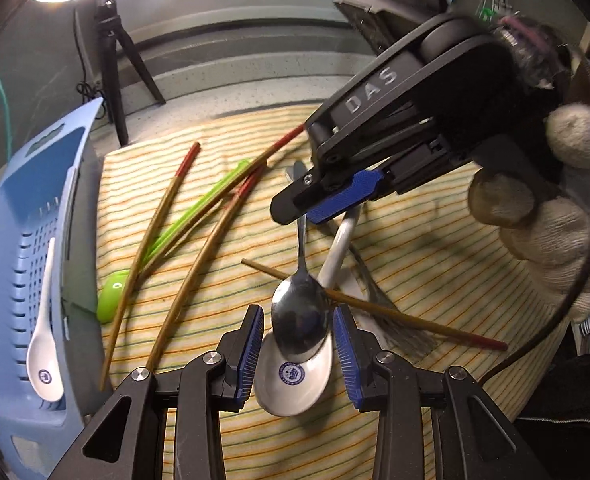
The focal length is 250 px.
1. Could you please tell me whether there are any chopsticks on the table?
Yes, there are several chopsticks lying on the table.
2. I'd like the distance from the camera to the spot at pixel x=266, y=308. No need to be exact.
149mm
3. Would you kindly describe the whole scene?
Various utensils, including spoons, a fork and wooden sticks, lie on a striped cloth, with a blue basket holding a white spoon on the left. A black gripper reaches in from the bottom of the view, and another black device marked "DAS" comes in from the upper right beside a gloved hand. A small black tripod stands in the background.
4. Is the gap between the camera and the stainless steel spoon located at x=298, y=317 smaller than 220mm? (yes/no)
yes
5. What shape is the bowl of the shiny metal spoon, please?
The bowl of the metal spoon is oval.
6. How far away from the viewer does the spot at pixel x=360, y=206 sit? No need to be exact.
166mm
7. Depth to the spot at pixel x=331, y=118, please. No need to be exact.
80mm
